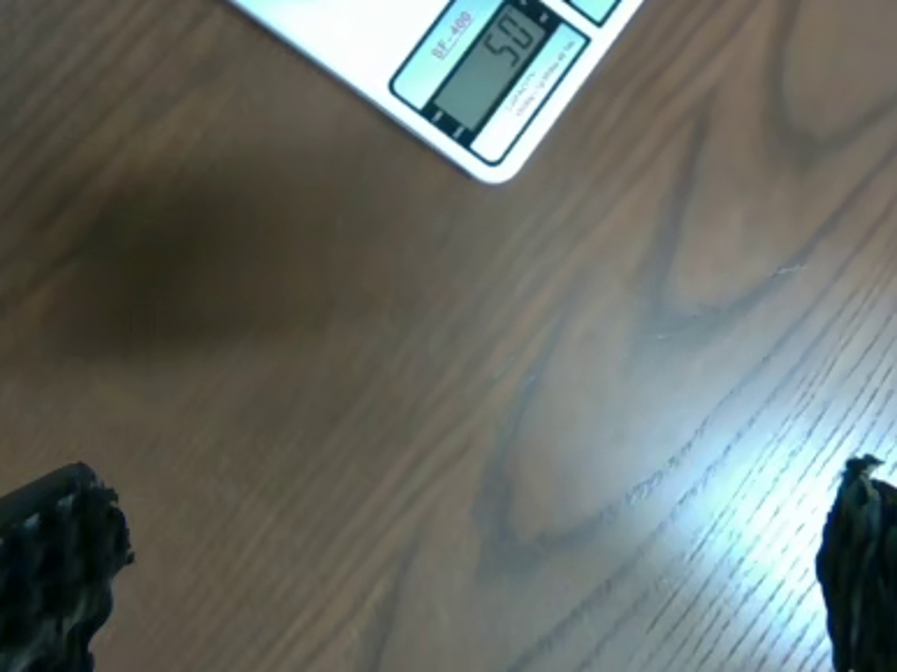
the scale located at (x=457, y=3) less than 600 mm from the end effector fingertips Yes.
